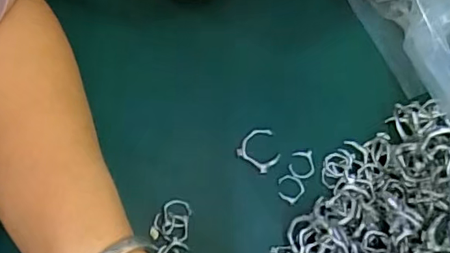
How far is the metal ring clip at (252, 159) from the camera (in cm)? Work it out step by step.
Edge pixels: (244, 136), (278, 161)
True span ≈ 2.8 cm
Span in pixels = √((278 - 244)² + (161 - 136)²) = 42 px
Focal length ≈ 510 px
Distance from the camera = focal length × true span / span in pixels = 510 × 2.8 / 42 = 34.0 cm
